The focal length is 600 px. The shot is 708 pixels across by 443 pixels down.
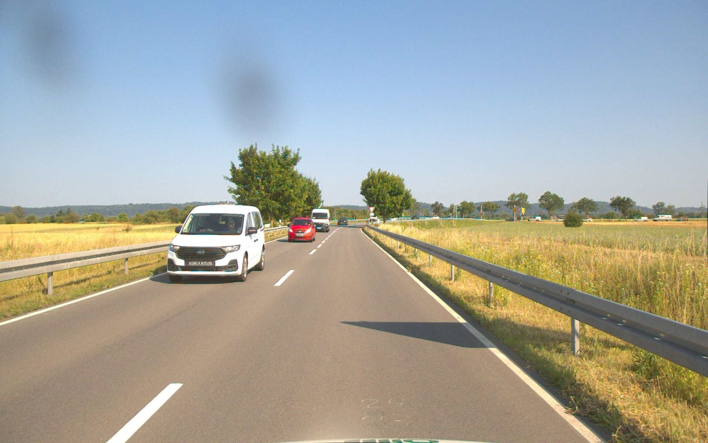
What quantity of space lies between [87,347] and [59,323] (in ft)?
6.02

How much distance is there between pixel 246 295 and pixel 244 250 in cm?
313

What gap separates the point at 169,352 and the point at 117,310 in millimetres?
3482

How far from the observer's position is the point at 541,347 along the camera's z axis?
693cm

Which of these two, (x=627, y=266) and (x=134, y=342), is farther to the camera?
(x=627, y=266)

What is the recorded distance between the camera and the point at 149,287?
13.1m

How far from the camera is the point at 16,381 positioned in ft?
18.4

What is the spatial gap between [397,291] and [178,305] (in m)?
4.51

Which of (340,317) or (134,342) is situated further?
(340,317)

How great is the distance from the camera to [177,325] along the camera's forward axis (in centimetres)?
850

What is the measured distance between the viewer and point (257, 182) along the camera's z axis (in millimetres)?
67967

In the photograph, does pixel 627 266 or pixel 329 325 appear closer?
pixel 329 325

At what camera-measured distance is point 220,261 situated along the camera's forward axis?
1434cm

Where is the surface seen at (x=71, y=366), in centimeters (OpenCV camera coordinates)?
(-299, 147, 619)

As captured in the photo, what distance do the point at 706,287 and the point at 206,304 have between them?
8047 millimetres

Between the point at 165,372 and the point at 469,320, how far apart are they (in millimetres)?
4833

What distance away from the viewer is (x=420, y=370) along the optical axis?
6.07 meters

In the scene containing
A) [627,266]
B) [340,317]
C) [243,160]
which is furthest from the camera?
[243,160]

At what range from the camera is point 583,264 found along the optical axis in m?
12.3

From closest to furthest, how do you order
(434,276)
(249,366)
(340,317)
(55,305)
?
(249,366), (340,317), (55,305), (434,276)

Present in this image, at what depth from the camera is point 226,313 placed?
378 inches

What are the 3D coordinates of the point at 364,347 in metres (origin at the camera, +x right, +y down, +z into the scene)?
(0.05, 1.48, 7.13)

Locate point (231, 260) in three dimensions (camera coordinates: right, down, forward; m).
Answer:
(-3.13, 0.98, 14.55)
